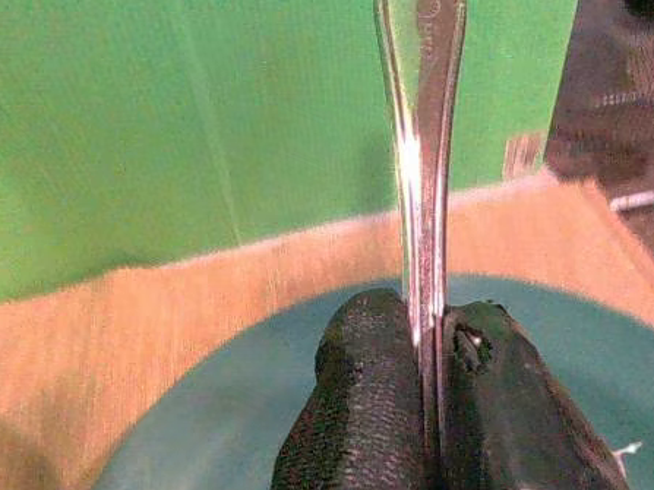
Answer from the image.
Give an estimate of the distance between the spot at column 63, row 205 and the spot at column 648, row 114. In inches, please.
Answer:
28.0 in.
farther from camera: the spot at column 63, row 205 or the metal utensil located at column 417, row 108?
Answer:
The spot at column 63, row 205.
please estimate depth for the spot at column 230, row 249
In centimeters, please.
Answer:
30.8 cm.
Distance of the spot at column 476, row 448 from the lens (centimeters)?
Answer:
6.4 cm.
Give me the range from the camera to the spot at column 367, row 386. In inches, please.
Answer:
2.8 in.
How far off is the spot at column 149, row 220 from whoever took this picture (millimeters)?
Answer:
282 mm.
